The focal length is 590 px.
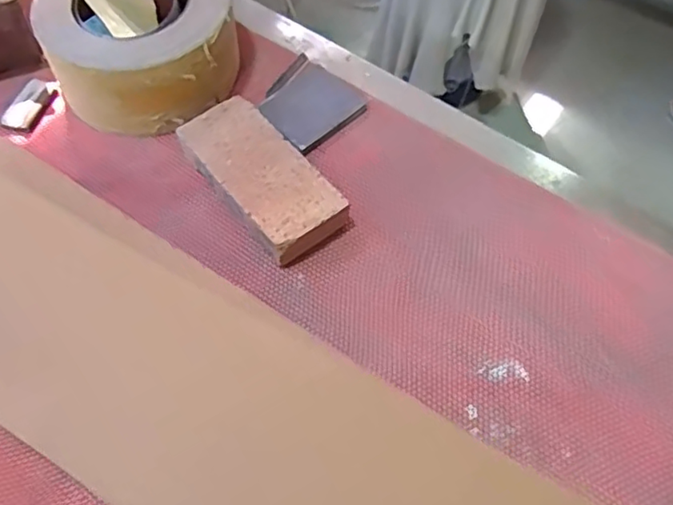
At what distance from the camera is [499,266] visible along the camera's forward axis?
717 mm

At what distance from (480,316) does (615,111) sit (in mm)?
1381

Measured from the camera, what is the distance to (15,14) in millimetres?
741

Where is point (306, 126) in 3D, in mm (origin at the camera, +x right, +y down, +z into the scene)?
(-42, -163, 784)

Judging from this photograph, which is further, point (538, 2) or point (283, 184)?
point (538, 2)

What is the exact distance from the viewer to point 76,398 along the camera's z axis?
0.540 m

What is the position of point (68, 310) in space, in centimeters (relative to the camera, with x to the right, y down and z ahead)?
(-26.5, 5.7, 55.7)

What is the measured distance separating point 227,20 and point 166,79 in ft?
0.349

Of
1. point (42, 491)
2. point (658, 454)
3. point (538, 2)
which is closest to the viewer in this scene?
point (42, 491)

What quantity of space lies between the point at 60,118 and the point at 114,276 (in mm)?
324

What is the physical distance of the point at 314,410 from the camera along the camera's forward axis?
0.595 meters

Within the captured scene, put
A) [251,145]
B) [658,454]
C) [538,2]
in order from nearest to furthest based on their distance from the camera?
[658,454], [251,145], [538,2]

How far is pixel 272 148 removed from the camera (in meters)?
0.720

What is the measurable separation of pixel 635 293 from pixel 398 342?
0.269 m

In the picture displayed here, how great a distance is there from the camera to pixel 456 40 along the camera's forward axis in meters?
1.522

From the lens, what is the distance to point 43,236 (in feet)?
1.894

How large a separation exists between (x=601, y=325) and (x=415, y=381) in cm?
21.5

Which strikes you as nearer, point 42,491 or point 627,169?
point 42,491

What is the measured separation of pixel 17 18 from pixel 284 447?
63.4 cm

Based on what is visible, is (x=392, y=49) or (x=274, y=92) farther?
(x=392, y=49)

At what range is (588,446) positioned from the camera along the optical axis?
616 millimetres

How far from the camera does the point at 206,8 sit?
0.732 meters

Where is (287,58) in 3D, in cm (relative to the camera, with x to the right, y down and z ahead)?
(-7.3, -27.6, 86.6)
